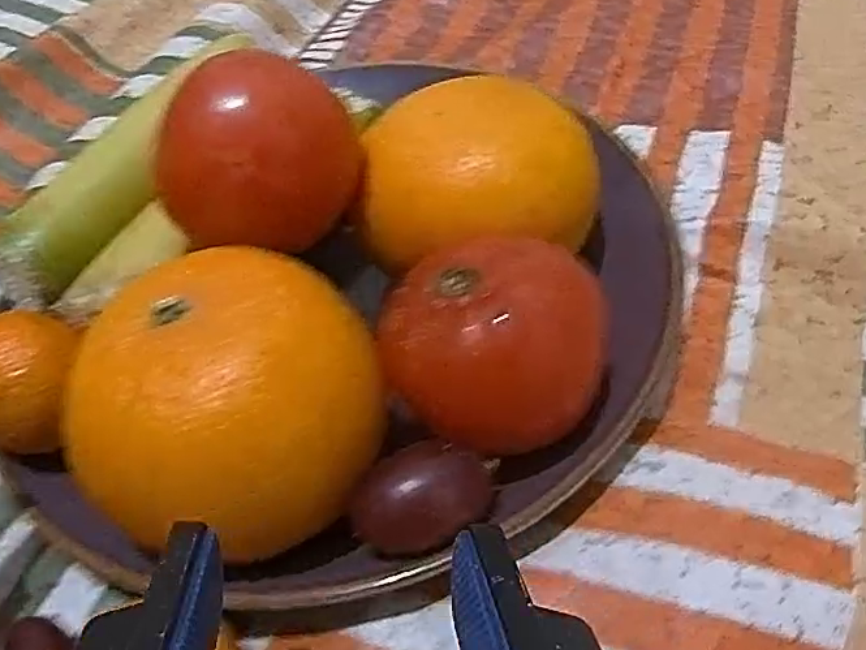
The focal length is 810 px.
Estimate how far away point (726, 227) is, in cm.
20.0
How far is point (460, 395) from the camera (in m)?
0.15
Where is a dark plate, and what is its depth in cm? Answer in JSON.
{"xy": [628, 219], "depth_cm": 20.5}
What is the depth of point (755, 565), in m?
0.14
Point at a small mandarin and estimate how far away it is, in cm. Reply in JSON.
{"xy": [17, 378], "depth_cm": 18.3}
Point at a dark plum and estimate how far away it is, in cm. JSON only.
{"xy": [419, 498], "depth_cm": 15.0}
